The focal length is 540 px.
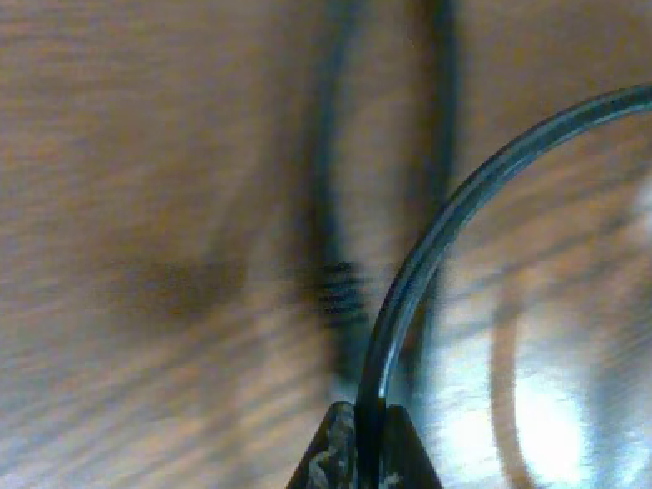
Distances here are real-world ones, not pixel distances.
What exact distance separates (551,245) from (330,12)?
0.252 feet

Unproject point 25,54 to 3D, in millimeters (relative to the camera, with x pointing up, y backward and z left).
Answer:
(33, -99, 52)

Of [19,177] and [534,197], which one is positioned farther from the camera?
[534,197]

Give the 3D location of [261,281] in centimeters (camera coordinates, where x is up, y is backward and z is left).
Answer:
(-0.8, -11.4, 1.3)

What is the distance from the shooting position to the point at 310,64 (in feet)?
0.366

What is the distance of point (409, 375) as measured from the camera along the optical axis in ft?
0.412

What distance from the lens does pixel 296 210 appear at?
11.4 centimetres

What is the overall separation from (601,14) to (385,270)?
8.5 cm

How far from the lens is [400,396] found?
0.125 m

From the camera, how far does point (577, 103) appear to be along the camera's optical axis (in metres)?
0.130

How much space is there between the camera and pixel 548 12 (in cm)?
12.5

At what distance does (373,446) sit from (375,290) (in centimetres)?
4.8

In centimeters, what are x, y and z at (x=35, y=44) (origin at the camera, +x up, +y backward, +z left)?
(3.5, -9.9, 5.0)

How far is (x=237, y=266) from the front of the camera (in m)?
0.112

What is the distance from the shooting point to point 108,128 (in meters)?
0.103

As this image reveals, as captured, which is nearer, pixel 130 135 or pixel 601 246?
pixel 130 135

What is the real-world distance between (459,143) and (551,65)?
32 mm

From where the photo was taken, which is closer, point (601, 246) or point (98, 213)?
point (98, 213)

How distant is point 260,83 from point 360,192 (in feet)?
0.099

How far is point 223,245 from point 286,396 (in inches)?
1.40

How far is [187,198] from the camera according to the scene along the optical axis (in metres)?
0.108
